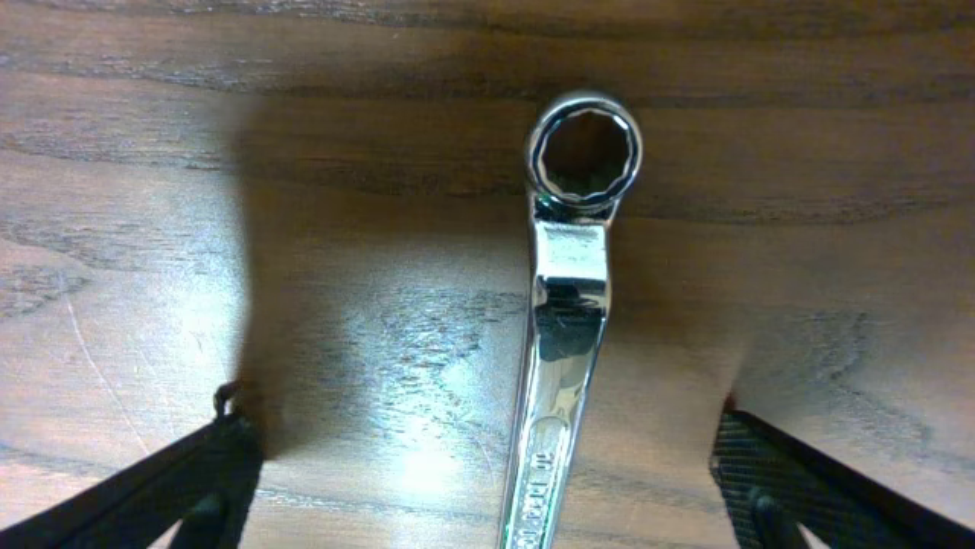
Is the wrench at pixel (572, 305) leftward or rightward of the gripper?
right

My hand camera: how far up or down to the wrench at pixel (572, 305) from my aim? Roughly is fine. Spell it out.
four centimetres up

